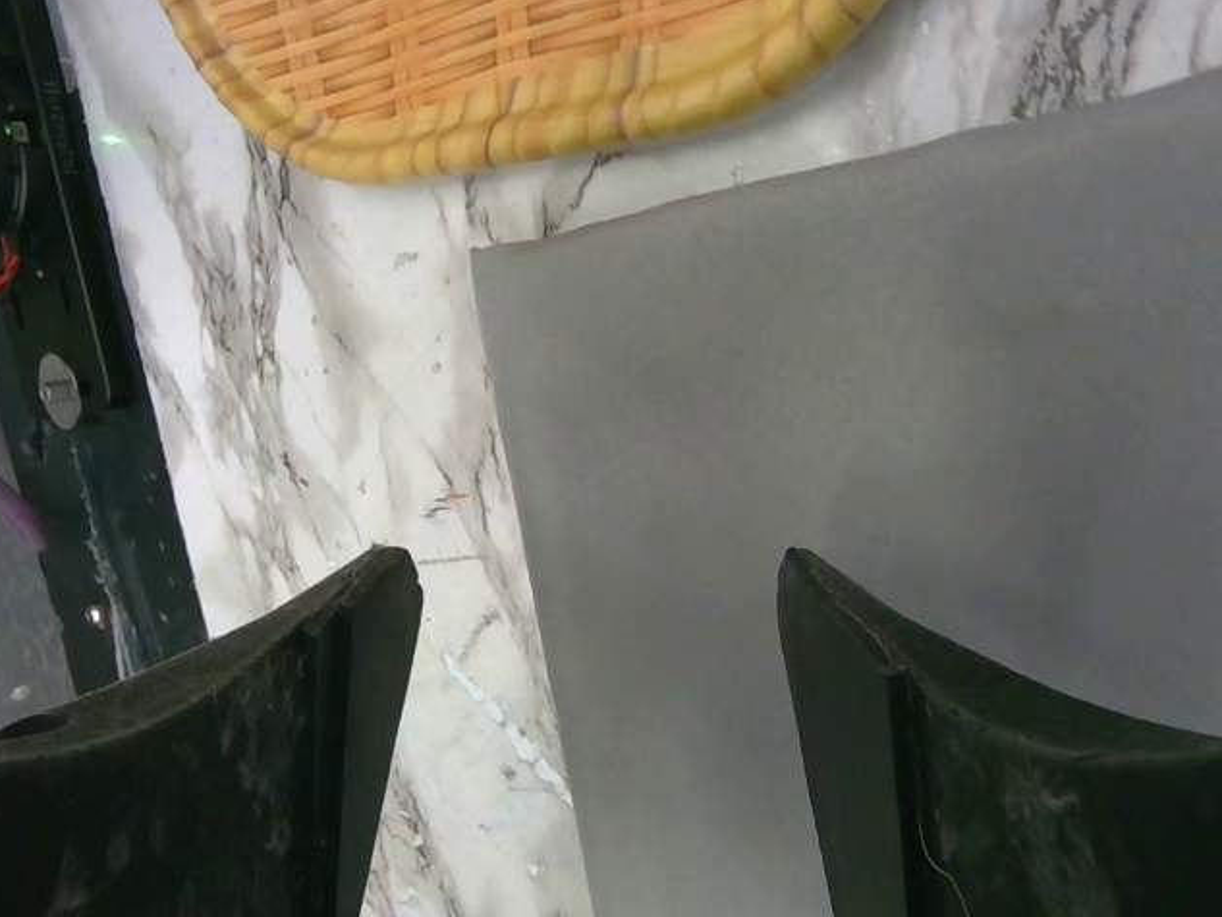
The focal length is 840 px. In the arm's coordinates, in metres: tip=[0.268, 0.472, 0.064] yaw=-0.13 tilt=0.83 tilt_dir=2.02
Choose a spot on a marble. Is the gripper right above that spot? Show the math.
Marble: at (298, 275)
Spot straight below the gripper: (674, 523)
Error right in the picture ≈ -0.134 m
Error up in the picture ≈ 0.053 m
Picture right, in the arm's axes = (cos(yaw), sin(yaw)) = (cos(-0.13), sin(-0.13)) = (0.992, -0.130)
Picture up, in the arm's axes = (-sin(yaw), cos(yaw)) = (0.130, 0.992)
Move = error right × picture right + error up × picture up = -0.134 × (0.992, -0.130) + 0.053 × (0.130, 0.992) = (-0.126, 0.070) m
New position = tip + move = (0.268, 0.472) + (-0.126, 0.070) = (0.142, 0.542) m
Length of the move = √((-0.126)² + 0.070²) = 0.144 m
Lined up (within 0.02 m)? 0.144 ≥ 0.02, so no
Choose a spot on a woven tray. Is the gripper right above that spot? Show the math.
Woven tray: at (388, 85)
Spot straight below the gripper: (674, 523)
Error right in the picture ≈ -0.075 m
Error up in the picture ≈ 0.095 m
Picture right, in the arm's axes = (cos(yaw), sin(yaw)) = (cos(-0.13), sin(-0.13)) = (0.992, -0.130)
Picture up, in the arm's axes = (-sin(yaw), cos(yaw)) = (0.130, 0.992)
Move = error right × picture right + error up × picture up = -0.075 × (0.992, -0.130) + 0.095 × (0.130, 0.992) = (-0.062, 0.104) m
New position = tip + move = (0.268, 0.472) + (-0.062, 0.104) = (0.206, 0.576) m
Length of the move = √((-0.062)² + 0.104²) = 0.121 m
Lined up (within 0.02 m)? 0.121 ≥ 0.02, so no
